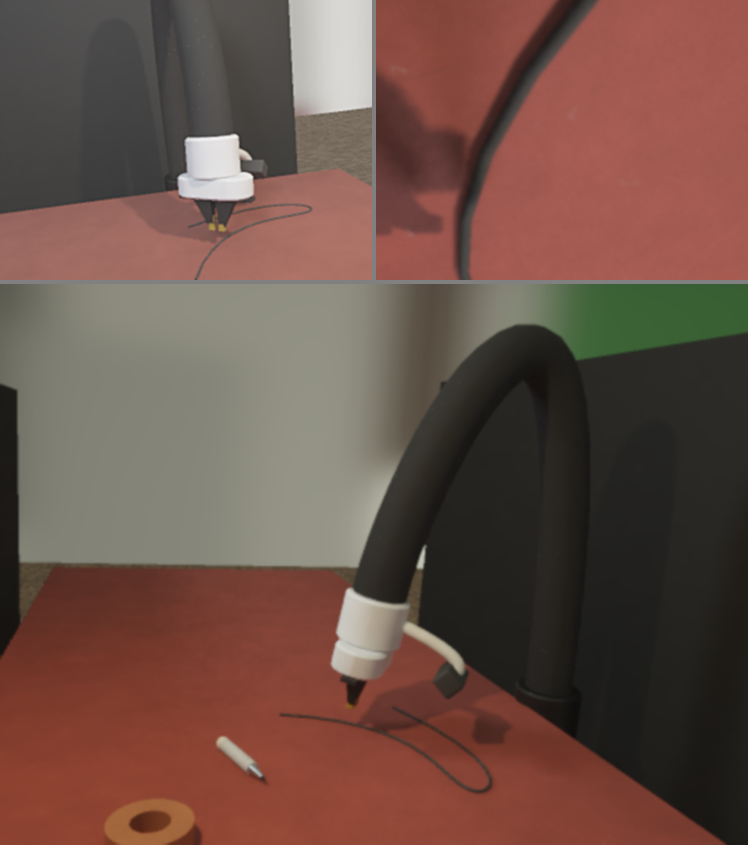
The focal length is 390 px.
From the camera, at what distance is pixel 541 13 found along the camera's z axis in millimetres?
75

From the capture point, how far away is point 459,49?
3.02 inches

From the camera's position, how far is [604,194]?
113 millimetres

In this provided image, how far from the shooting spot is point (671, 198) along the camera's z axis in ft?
0.387

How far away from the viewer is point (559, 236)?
0.123m

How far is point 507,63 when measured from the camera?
3.18 inches

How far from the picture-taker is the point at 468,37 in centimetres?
7.6
